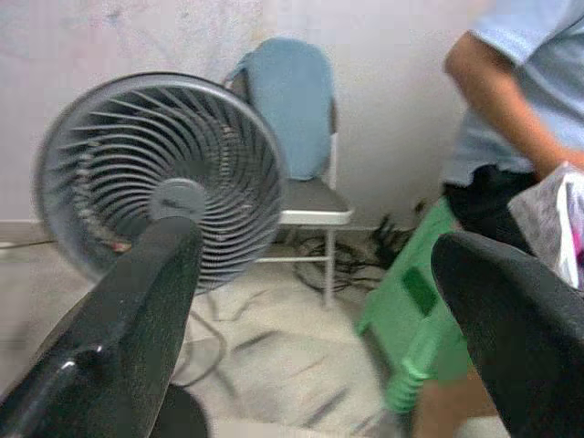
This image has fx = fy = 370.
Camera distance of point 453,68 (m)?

Its depth is about 0.760m.

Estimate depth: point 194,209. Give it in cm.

Its depth is about 41.6cm.

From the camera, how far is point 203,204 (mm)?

The camera is 421mm from point 203,204.

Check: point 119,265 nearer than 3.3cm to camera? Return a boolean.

False

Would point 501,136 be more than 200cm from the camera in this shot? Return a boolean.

False

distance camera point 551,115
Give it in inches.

29.7in, roughly.

